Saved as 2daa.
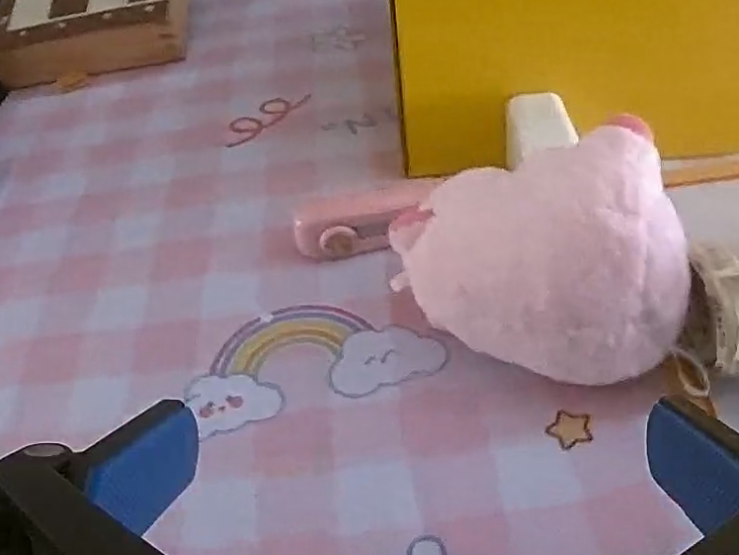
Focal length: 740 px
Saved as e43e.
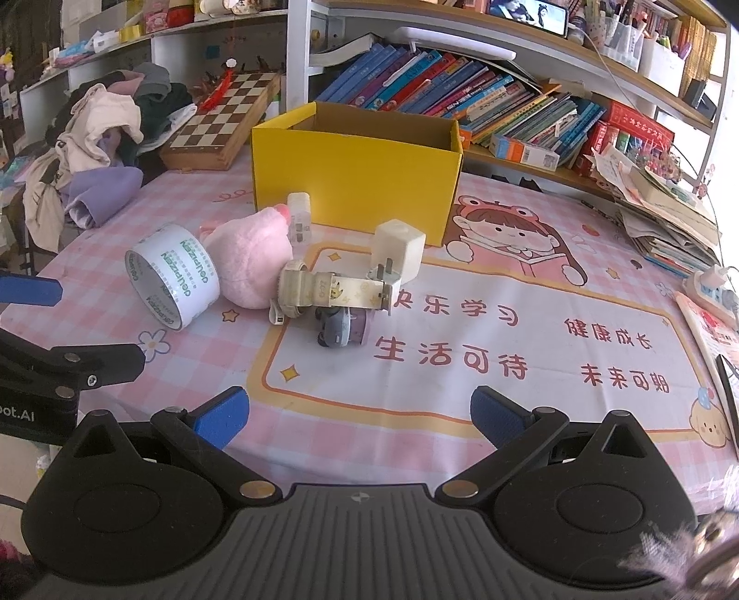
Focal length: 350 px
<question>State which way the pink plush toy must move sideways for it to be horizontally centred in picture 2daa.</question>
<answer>left</answer>
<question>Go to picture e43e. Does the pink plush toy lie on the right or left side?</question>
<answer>left</answer>
